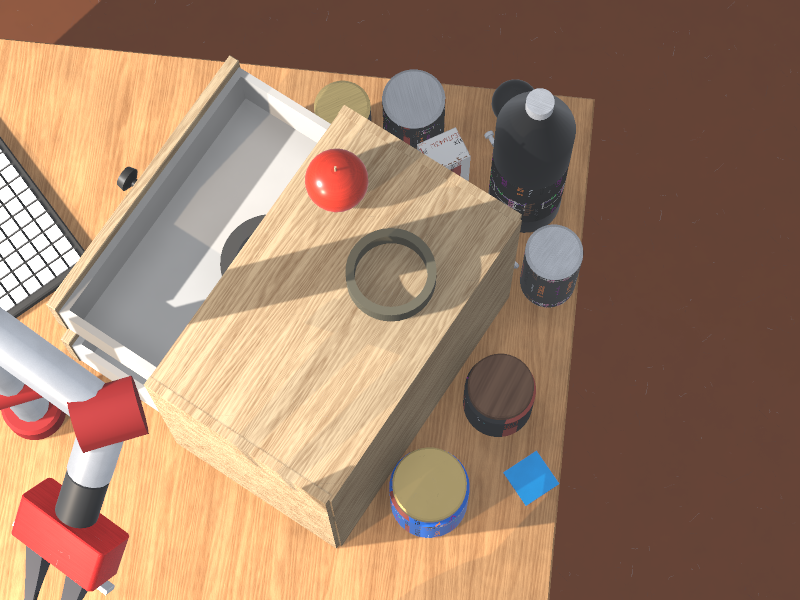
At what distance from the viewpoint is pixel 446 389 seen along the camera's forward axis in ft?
7.477

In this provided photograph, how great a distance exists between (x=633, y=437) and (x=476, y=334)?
997mm

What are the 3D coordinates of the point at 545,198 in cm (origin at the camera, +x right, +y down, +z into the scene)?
(16.7, -11.6, 222.7)

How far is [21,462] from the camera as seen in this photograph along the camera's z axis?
89.10 inches

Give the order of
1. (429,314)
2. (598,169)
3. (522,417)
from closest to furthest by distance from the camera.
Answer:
(429,314)
(522,417)
(598,169)

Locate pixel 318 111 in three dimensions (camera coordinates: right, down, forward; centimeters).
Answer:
(-9.4, -21.8, 225.1)

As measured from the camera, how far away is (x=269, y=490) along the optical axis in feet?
6.996

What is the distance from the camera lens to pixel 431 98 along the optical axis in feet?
7.440

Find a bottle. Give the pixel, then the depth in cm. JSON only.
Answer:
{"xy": [532, 156], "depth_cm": 210.4}

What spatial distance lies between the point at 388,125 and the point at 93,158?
36.9 cm

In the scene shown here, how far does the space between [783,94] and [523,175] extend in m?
1.318

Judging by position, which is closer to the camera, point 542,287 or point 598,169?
point 542,287

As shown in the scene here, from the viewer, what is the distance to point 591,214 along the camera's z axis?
3.280 m

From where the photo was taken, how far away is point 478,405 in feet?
7.156

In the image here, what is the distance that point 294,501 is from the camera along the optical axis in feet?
6.840

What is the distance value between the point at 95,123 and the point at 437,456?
2.005 feet

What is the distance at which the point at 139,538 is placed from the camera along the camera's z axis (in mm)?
2237

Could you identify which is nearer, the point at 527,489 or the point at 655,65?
the point at 527,489

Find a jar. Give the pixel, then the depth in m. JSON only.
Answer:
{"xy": [429, 492], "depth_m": 2.146}
